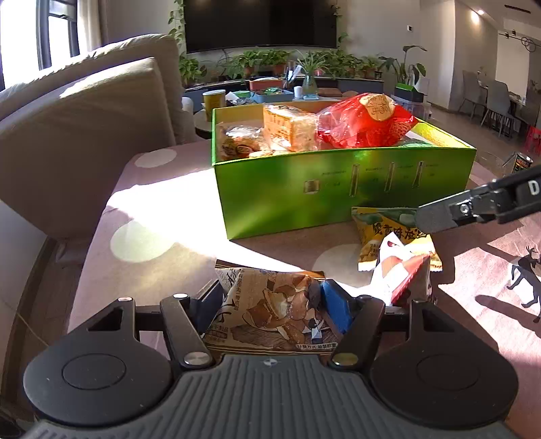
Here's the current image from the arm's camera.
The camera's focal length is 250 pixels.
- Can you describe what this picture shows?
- A robot gripper is over a table in a living room, with several snack packets lying on the table and more in a container behind them.
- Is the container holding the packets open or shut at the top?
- Open at the top
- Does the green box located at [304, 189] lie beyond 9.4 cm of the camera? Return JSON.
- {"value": true}
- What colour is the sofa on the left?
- The sofa is a greyish brown.
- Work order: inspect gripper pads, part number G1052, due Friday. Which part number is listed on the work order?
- G1052
